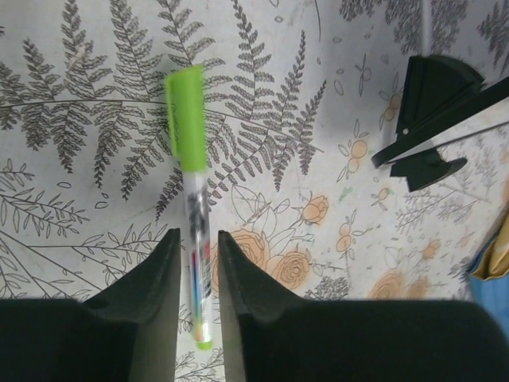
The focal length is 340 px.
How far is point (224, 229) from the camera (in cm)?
17.4
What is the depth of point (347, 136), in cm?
19.3
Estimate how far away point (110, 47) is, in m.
0.126
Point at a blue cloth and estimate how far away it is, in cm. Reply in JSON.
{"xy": [507, 294], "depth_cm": 31.5}
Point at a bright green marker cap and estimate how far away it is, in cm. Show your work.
Pixel: (184, 81)
Endpoints: (183, 70), (189, 171)
Apparent size = sqrt((189 - 183)**2 + (171 - 70)**2) = 101 px
True size ~ 4.1 cm
Depth = focal length * true size / apparent size = 340 * 4.1 / 101 = 13.8 cm
